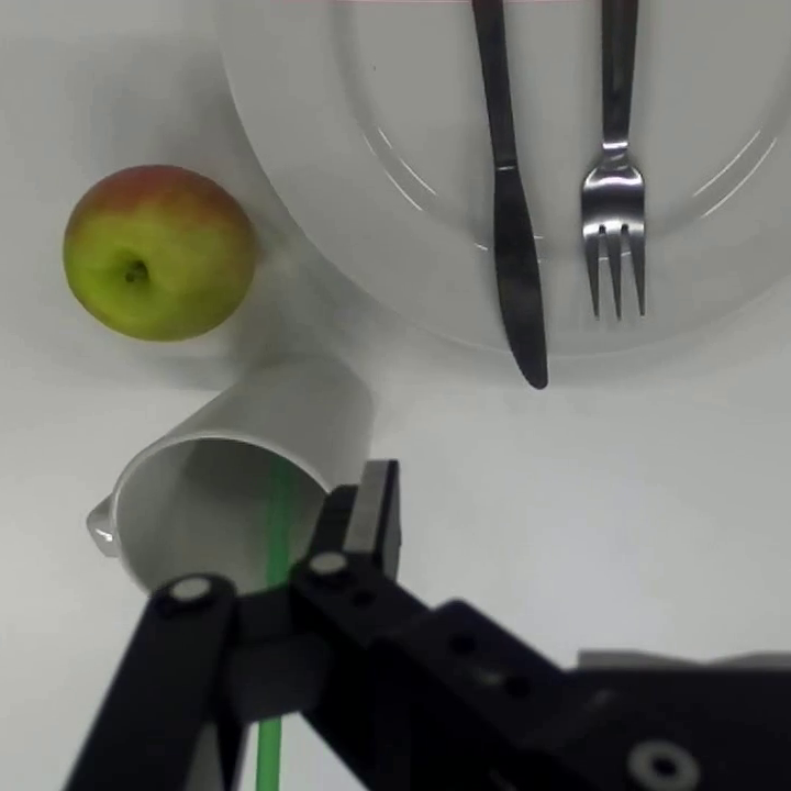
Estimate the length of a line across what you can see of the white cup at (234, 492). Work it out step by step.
Real size ≈ 12.7 cm
Opposite edges: (132, 577), (364, 385)
Size in pixels = √((364 − 132)² + (577 − 385)²) = 301 px
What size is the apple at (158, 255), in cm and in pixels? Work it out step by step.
Real size ≈ 6.5 cm
Opposite edges: (131, 336), (187, 170)
Size in pixels = √((187 − 131)² + (336 − 170)²) = 175 px
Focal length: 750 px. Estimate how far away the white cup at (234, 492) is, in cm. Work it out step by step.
Distance from the camera = focal length × real size ÷ size in pixels = 750 × 12.7 ÷ 301 = 31.6 cm
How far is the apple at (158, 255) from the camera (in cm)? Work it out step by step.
Distance from the camera = focal length × real size ÷ size in pixels = 750 × 6.5 ÷ 175 = 27.9 cm
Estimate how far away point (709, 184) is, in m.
0.299
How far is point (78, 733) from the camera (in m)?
0.464
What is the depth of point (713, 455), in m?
0.357
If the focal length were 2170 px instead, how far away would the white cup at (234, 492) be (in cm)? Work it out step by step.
Distance from the camera = focal length × real size ÷ size in pixels = 2170 × 12.7 ÷ 301 = 91.6 cm
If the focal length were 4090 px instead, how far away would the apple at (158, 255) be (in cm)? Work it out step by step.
Distance from the camera = focal length × real size ÷ size in pixels = 4090 × 6.5 ÷ 175 = 151.9 cm
